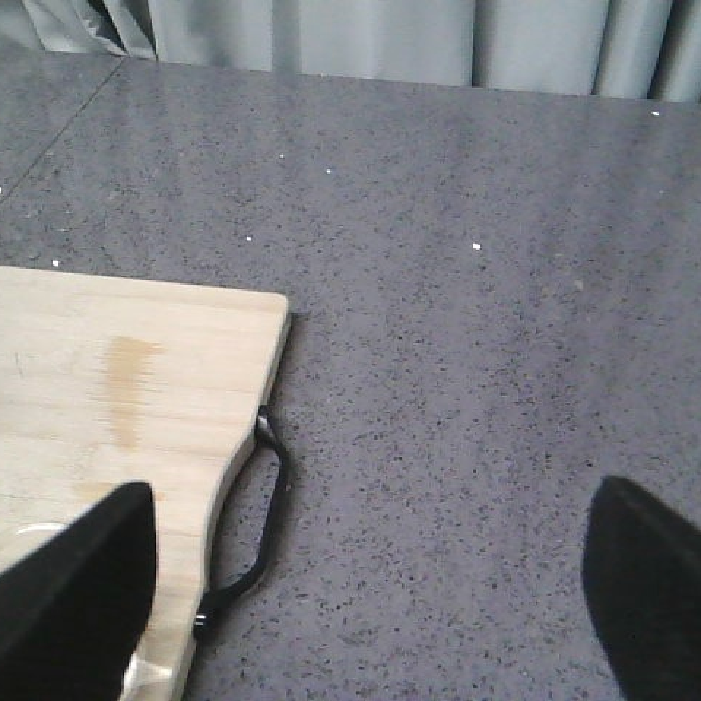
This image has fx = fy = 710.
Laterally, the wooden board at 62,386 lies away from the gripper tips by 15.5cm left.
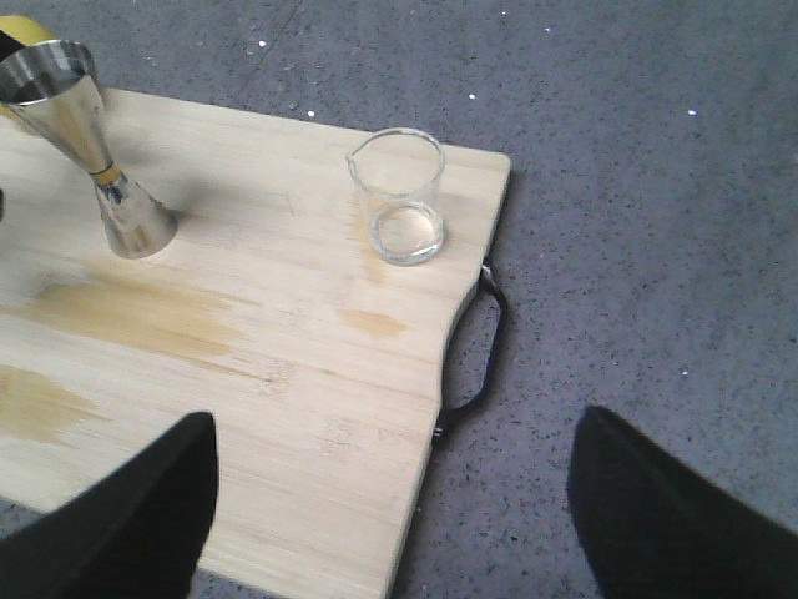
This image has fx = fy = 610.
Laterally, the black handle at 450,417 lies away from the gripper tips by 2.4cm right.
